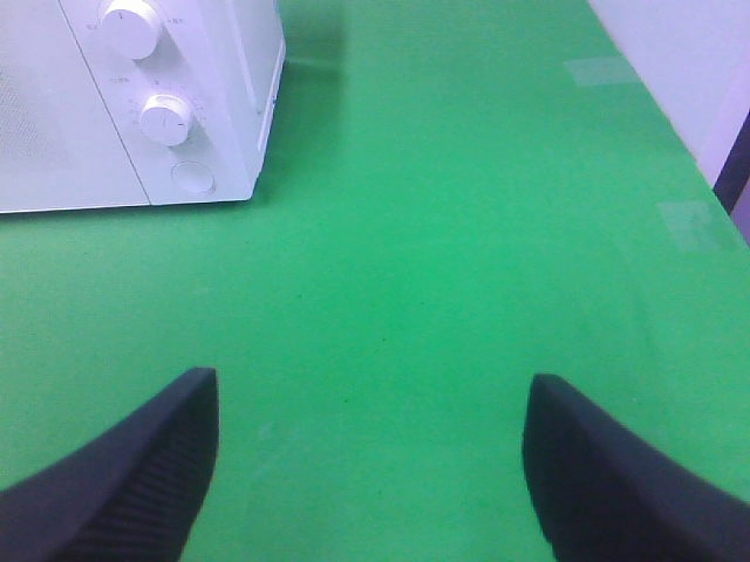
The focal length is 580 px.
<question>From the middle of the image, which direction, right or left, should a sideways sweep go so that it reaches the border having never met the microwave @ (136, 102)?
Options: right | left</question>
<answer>right</answer>
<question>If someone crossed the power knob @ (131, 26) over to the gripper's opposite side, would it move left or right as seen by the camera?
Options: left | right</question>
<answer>right</answer>
